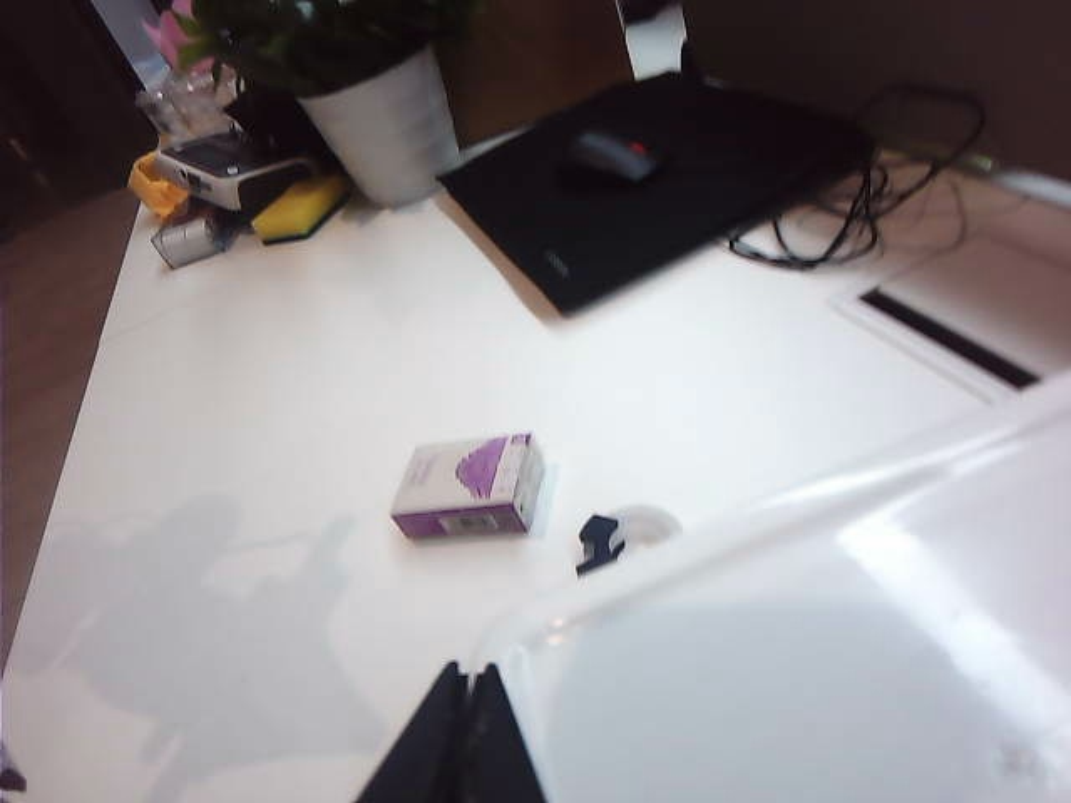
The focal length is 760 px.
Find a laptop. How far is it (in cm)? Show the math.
Position in the image: (670, 186)
Endpoints: (485, 253), (790, 103)
Size in the image = √((790 − 485)² + (253 − 103)²) = 340 px
True size ≈ 30.9 cm
Depth = focal length × true size ÷ size in the image = 760 × 30.9 ÷ 340 = 69.1 cm
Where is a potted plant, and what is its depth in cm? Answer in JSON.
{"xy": [380, 119], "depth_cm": 80.9}
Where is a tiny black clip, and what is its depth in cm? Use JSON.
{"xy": [598, 539], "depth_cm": 37.0}
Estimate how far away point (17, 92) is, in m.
3.936
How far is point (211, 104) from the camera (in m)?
1.123
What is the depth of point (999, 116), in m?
0.490
